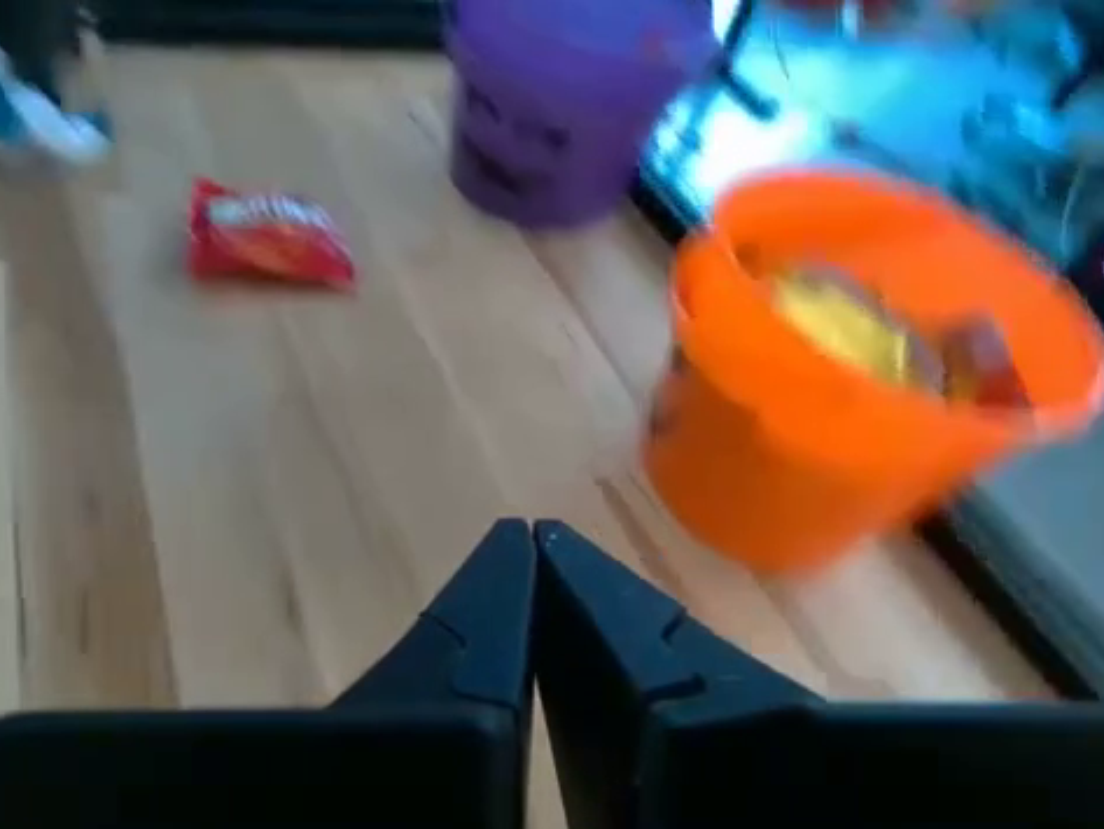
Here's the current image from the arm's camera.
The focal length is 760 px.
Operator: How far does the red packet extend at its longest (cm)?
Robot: 7.4 cm
